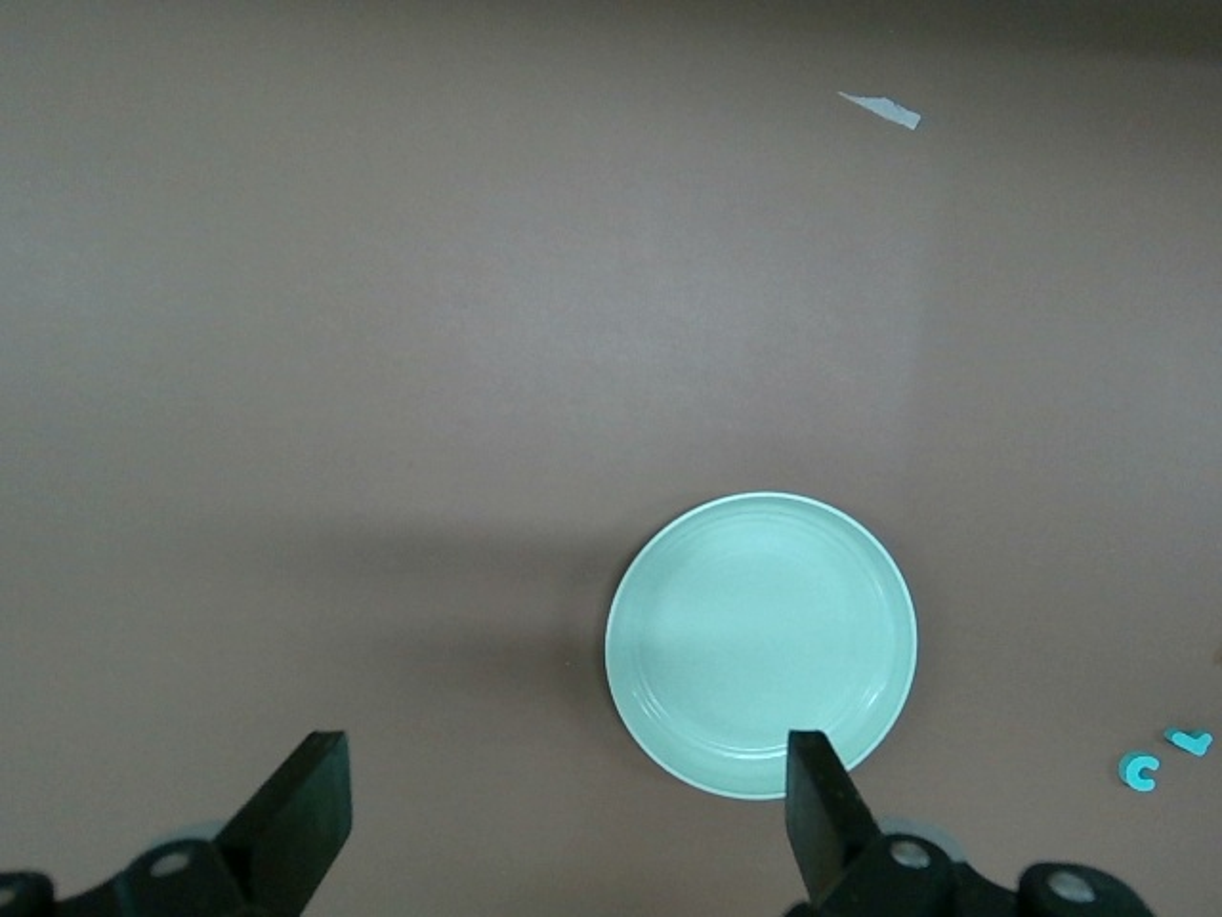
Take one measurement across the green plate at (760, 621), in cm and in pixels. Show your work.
True span ≈ 19.6 cm
Edge pixels: (615, 702), (903, 584)
Apparent span = √((903 − 615)² + (702 − 584)²) = 311 px
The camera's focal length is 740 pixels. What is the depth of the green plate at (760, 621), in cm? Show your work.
Distance from the camera = focal length × true span / apparent span = 740 × 19.6 / 311 = 46.6 cm
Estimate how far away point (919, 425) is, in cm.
48.5
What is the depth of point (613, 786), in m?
0.494
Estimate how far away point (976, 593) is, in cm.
49.2
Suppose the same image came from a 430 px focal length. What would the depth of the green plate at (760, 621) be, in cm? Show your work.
Distance from the camera = focal length × true span / apparent span = 430 × 19.6 / 311 = 27.1 cm
